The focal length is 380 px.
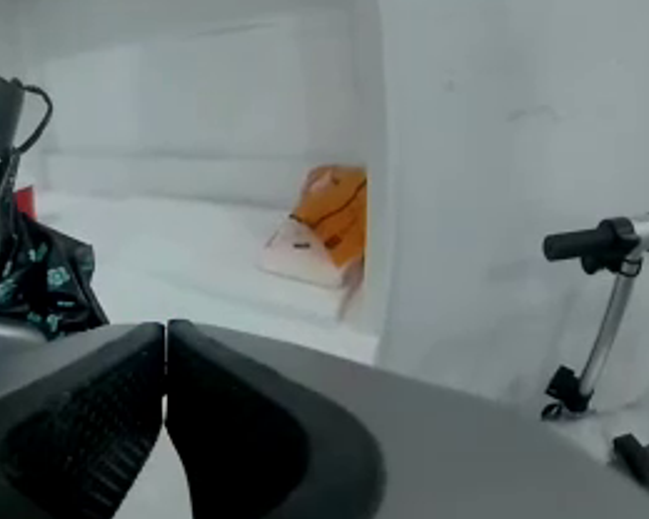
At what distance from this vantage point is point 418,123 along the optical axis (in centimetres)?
52.0

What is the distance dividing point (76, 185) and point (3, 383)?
0.825 metres

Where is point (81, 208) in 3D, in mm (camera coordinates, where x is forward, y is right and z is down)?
(626, -462, -77)

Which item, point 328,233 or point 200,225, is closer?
point 328,233

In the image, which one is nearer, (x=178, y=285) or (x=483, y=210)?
(x=178, y=285)

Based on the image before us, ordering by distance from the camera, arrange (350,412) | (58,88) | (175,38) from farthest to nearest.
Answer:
(58,88) → (175,38) → (350,412)

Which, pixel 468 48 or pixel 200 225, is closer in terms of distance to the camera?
pixel 468 48

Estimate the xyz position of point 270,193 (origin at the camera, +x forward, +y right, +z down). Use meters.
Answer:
(0.615, -0.084, -0.105)

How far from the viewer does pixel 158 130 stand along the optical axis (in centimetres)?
61.2

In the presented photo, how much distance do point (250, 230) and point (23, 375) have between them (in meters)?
0.466

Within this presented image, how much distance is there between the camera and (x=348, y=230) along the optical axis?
42.4 centimetres

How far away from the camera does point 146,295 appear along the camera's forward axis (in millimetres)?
397

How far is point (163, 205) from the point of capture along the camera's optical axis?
612 millimetres

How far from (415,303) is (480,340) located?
0.411 feet

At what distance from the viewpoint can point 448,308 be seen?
0.643m

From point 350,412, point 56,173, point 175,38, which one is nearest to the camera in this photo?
point 350,412

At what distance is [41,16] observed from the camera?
0.525 metres

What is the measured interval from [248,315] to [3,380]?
1.049ft

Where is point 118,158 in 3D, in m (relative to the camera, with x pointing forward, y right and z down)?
(0.658, -0.404, -0.189)

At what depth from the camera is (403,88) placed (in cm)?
50.0

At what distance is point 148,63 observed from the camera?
0.549 meters

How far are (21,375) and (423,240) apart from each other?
1.891 feet

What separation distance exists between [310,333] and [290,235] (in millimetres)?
97
